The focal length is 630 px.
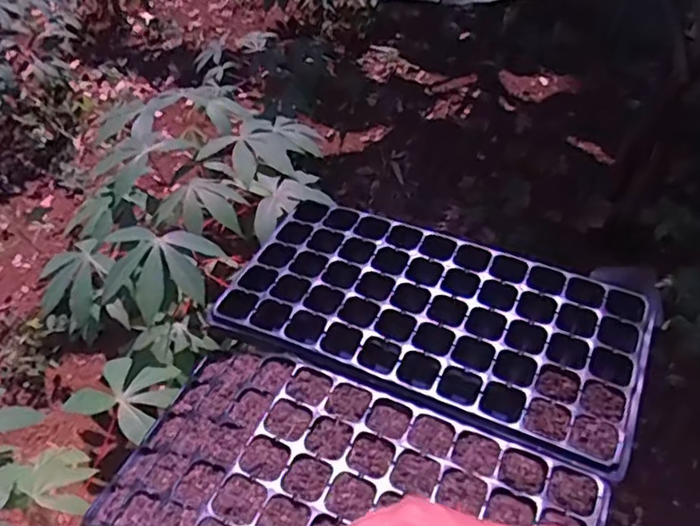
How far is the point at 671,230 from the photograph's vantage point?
1168 millimetres

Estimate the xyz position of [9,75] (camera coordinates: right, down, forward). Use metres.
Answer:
(-1.145, -0.629, 2.131)

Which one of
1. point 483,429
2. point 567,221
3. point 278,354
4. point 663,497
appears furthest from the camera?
point 567,221

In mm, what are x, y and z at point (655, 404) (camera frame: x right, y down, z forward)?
(762, 351, 1582)

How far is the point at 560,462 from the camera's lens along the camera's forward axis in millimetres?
684

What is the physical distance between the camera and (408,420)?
2.385ft

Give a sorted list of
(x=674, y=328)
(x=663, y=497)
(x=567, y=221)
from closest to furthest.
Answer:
(x=674, y=328)
(x=663, y=497)
(x=567, y=221)

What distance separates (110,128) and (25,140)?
28.4cm

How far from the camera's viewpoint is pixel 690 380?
5.251 feet

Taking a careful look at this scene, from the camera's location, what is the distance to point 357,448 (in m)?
0.705

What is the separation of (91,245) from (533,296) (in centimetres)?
78.8

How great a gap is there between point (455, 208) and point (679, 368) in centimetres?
75.7

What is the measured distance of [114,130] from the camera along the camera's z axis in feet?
7.088

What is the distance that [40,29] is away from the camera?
2.207 m

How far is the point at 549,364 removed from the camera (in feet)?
2.504

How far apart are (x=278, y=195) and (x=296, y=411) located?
527 mm

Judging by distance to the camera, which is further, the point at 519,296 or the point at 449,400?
the point at 519,296

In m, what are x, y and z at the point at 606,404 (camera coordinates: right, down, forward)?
(0.293, 0.161, 0.726)

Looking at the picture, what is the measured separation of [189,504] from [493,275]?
18.81 inches

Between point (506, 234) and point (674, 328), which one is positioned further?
point (506, 234)

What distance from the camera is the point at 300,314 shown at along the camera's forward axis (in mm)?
834

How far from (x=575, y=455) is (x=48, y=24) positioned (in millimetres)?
2282

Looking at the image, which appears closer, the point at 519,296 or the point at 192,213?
the point at 519,296
